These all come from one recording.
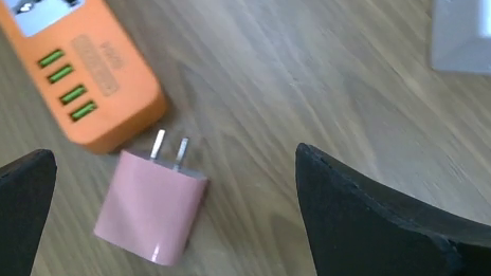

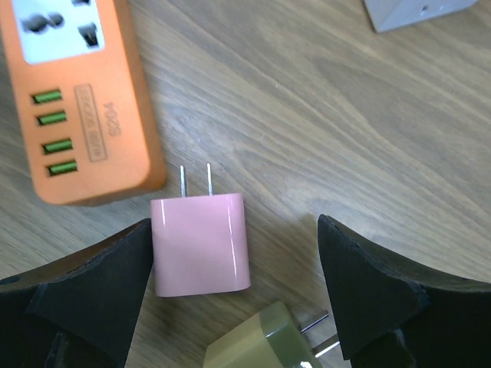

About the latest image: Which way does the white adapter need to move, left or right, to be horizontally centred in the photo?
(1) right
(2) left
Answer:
2
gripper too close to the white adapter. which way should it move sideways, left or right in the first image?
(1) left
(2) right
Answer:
1
